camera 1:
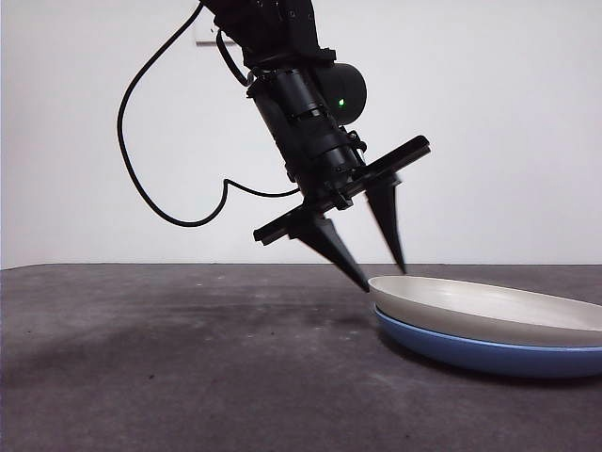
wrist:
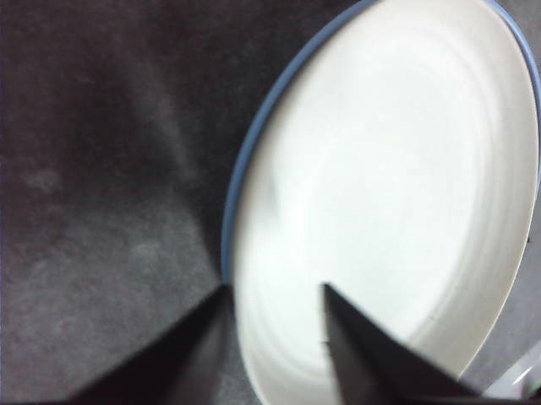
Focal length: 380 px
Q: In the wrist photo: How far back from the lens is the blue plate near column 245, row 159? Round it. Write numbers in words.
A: Fourteen centimetres.
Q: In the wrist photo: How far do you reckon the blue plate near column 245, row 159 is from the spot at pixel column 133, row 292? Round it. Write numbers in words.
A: Seven centimetres.
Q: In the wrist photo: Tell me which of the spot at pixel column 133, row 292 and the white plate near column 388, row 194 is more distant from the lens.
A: The white plate near column 388, row 194.
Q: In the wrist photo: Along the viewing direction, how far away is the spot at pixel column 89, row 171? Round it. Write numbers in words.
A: Thirteen centimetres.
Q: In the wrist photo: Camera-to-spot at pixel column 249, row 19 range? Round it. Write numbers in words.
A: Fourteen centimetres.
